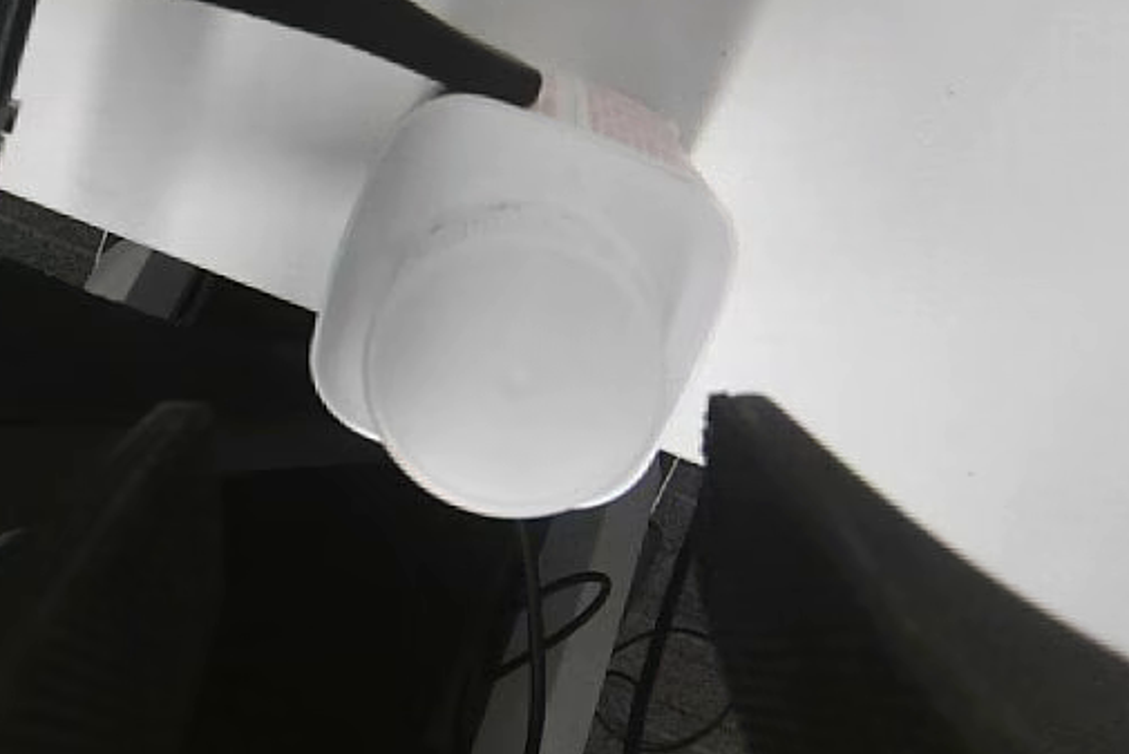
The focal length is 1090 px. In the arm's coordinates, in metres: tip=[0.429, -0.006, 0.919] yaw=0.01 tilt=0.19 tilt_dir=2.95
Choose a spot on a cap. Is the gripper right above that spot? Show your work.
Cap: at (522, 345)
Where the gripper would land: (489, 385)
Offset right in the image ~ 0.003 m
Offset up in the image ~ 0.005 m
Image right, in the arm's axes = (cos(yaw), sin(yaw)) = (cos(0.01), sin(0.01)) = (1.000, 0.010)
Image up, in the arm's axes = (-sin(yaw), cos(yaw)) = (-0.010, 1.000)
Move = offset right * image right + offset up * image up = 0.003 * (1.000, 0.010) + 0.005 * (-0.010, 1.000) = (0.003, 0.005) m
Goal = tip + move = (0.429, -0.006) + (0.003, 0.005) = (0.432, -0.001) m
Distance to move = sqrt(0.003**2 + 0.005**2) = 0.006 m
Lined up (within 0.02 m)? 0.006 < 0.02, so yes
